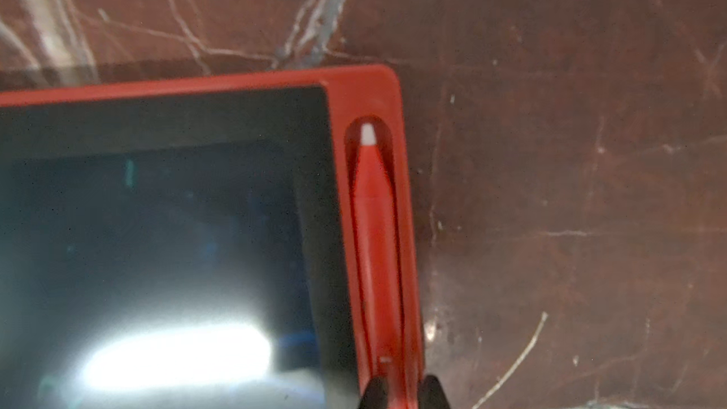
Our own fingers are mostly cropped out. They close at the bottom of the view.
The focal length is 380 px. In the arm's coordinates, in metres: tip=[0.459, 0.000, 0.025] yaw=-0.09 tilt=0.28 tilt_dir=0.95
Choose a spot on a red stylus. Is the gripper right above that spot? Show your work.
Red stylus: at (376, 243)
Spot straight below the gripper: (402, 390)
Error right in the image ≈ -0.006 m
Error up in the image ≈ 0.038 m
Image right, in the arm's axes = (cos(yaw), sin(yaw)) = (cos(-0.09), sin(-0.09)) = (0.996, -0.090)
Image up, in the arm's axes = (-sin(yaw), cos(yaw)) = (0.090, 0.996)
Move = error right × image right + error up × image up = -0.006 × (0.996, -0.090) + 0.038 × (0.090, 0.996) = (-0.003, 0.038) m
New position = tip + move = (0.459, 0.000) + (-0.003, 0.038) = (0.456, 0.038) m
Length of the move = √((-0.003)² + 0.038²) = 0.038 m
Lined up (within 0.02 m)? 0.038 ≥ 0.02, so no
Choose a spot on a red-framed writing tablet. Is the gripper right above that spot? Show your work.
Red-framed writing tablet: at (373, 92)
Spot straight below the gripper: (402, 390)
Error right in the image ≈ -0.006 m
Error up in the image ≈ 0.069 m
Image right, in the arm's axes = (cos(yaw), sin(yaw)) = (cos(-0.09), sin(-0.09)) = (0.996, -0.090)
Image up, in the arm's axes = (-sin(yaw), cos(yaw)) = (0.090, 0.996)
Move = error right × image right + error up × image up = -0.006 × (0.996, -0.090) + 0.069 × (0.090, 0.996) = (0.000, 0.069) m
New position = tip + move = (0.459, 0.000) + (0.000, 0.069) = (0.459, 0.069) m
Length of the move = √(0.000² + 0.069²) = 0.069 m
Lined up (within 0.02 m)? 0.069 ≥ 0.02, so no
